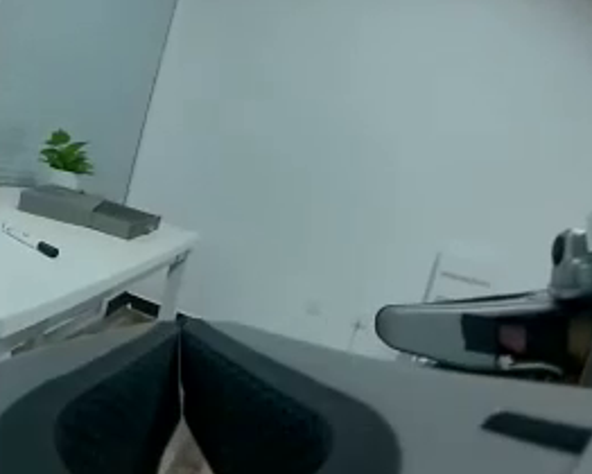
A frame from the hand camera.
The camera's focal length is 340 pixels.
Prompt: Guess how far the point at (x=455, y=235) is from the lens. Answer in metres. Roughly is fine.
Response: 2.0 m

Prompt: What depth does the camera see the point at (x=297, y=224) at? Answer in metres. Roughly is fine.
Response: 1.8 m

Prompt: is the camera less than 3.4 m away from the point at (x=186, y=163)
(yes/no)
Response: Yes

Prompt: Between the point at (x=349, y=330) and the point at (x=37, y=102), what's closest to the camera?
Response: The point at (x=37, y=102)

Prompt: In this picture, how far from the camera is the point at (x=290, y=150)? Answer in metres. Roughly is fine.
Response: 1.8 m

Prompt: please estimate depth for the point at (x=315, y=7)
Answer in metres. Roughly is fine.
Response: 1.7 m

Prompt: The point at (x=297, y=224) to the point at (x=186, y=163), how far? Answer in metres. Roughly is fine.
Response: 0.7 m

